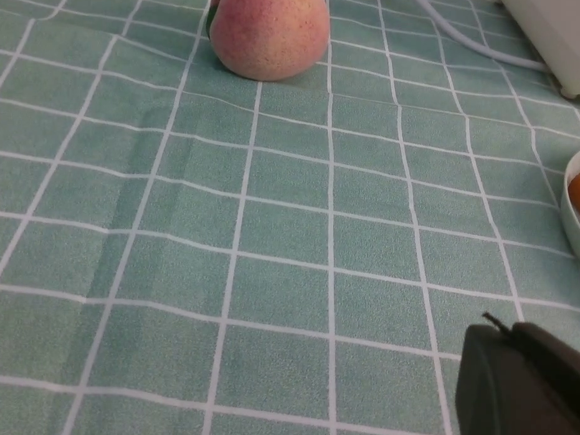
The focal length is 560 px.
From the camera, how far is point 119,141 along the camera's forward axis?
0.940 ft

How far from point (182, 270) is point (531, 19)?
0.398 meters

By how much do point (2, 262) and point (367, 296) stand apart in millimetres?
155

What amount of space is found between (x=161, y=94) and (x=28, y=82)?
2.70 inches

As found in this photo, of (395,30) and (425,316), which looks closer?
(425,316)

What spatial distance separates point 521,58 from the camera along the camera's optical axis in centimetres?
49.1

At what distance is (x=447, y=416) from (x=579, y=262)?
0.142 m

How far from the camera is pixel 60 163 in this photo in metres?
0.264

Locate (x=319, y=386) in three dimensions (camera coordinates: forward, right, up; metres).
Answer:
(0.222, 0.012, -0.067)

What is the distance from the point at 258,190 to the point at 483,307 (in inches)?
4.98

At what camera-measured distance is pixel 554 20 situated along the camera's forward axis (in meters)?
0.454

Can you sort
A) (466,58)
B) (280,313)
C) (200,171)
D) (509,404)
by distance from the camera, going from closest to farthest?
(509,404) → (280,313) → (200,171) → (466,58)

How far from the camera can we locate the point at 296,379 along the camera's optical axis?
0.221 m

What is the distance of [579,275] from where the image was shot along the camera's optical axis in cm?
31.7

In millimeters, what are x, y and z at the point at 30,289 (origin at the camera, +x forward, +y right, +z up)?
(215, -99, -28)

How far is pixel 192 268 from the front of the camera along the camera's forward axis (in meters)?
0.244

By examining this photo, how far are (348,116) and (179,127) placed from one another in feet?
0.376

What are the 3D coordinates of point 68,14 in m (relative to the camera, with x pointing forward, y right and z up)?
(0.354, -0.139, 0.127)

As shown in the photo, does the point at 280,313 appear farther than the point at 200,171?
No

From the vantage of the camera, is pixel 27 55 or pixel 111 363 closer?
pixel 111 363

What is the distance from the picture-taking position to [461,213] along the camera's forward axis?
328mm

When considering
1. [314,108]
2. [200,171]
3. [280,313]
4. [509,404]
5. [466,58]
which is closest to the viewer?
[509,404]

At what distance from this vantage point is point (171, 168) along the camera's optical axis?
0.930 feet
